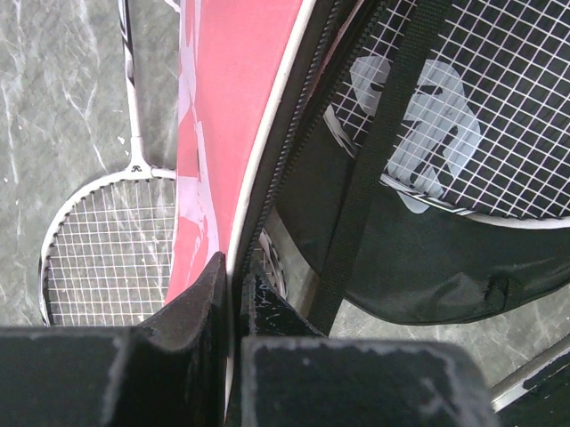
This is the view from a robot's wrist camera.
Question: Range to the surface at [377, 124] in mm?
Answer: 264 mm

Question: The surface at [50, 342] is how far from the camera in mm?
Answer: 32 mm

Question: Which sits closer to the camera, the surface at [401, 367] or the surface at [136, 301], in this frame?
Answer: The surface at [401, 367]

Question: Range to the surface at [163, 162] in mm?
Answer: 289 mm

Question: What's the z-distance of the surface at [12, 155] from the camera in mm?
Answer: 299 mm

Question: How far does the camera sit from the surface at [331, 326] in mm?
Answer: 283 mm

